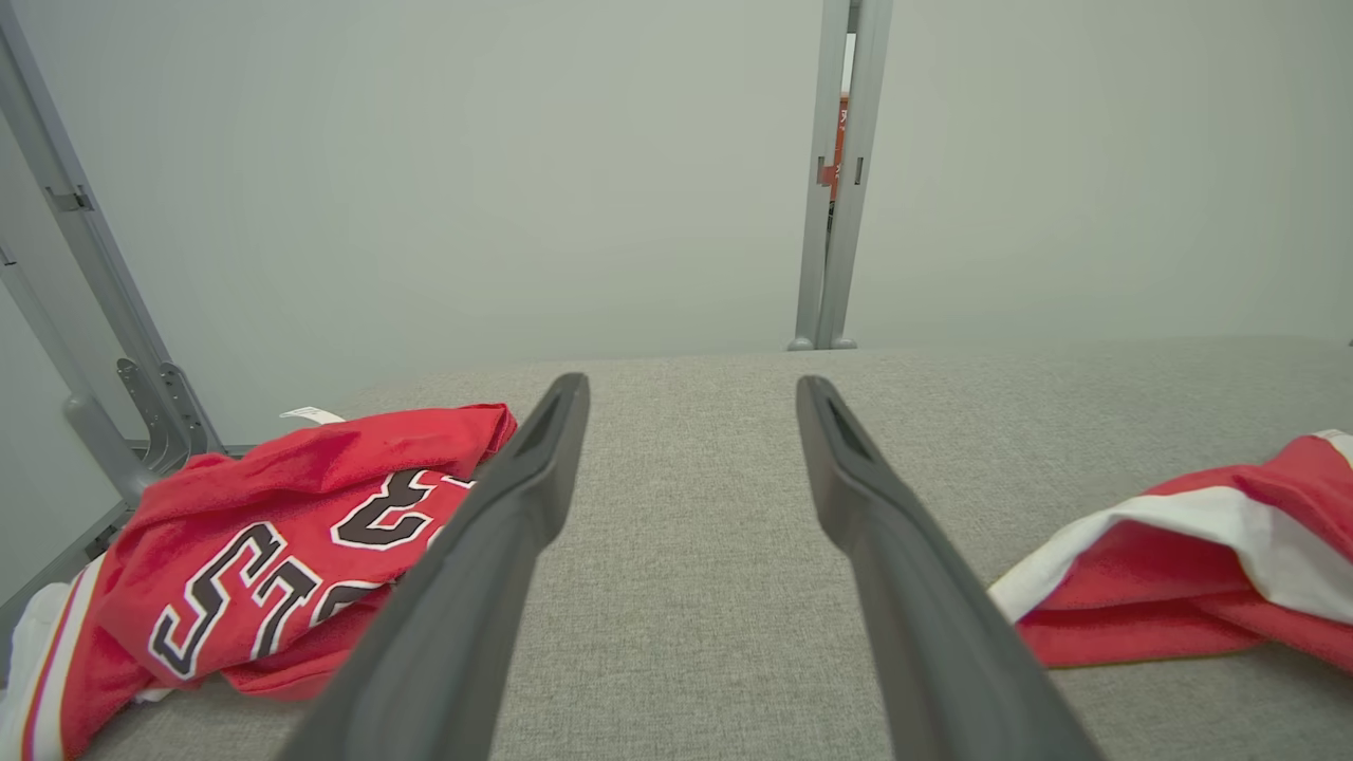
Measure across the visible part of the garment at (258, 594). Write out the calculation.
True size ≈ 10.7 cm
Opposite edges: (223, 455), (285, 699)
Size in pixels = √((285 - 223)² + (699 - 455)²) = 252 px
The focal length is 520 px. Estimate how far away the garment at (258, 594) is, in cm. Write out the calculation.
Distance = focal length × true size / size in pixels = 520 × 10.7 / 252 = 22.1 cm
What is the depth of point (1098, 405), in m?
0.377
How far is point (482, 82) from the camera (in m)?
0.612
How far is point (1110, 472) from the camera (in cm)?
30.8
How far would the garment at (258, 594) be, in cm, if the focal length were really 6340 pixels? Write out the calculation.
Distance = focal length × true size / size in pixels = 6340 × 10.7 / 252 = 269.2 cm
